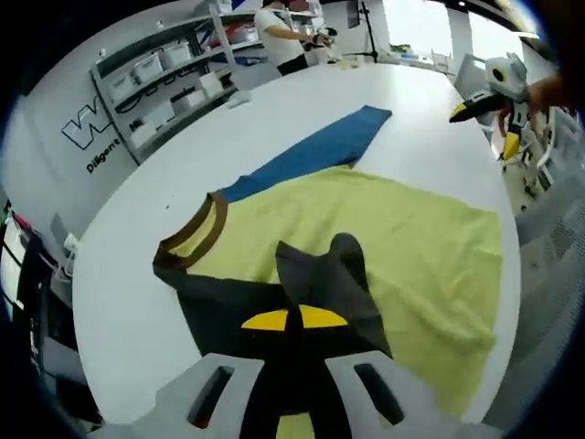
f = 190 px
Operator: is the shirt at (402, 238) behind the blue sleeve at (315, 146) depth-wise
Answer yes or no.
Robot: no
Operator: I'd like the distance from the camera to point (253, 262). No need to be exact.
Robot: 208 mm
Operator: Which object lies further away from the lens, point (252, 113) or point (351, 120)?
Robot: point (252, 113)
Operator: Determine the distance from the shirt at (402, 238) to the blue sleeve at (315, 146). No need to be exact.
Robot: 230 mm
